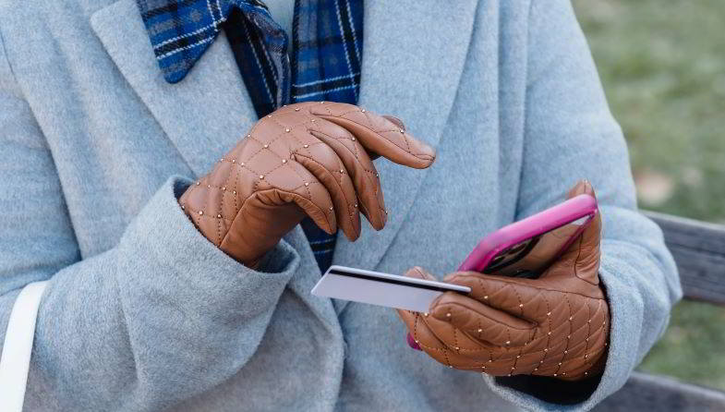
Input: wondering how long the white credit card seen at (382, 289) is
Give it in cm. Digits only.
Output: 7.8
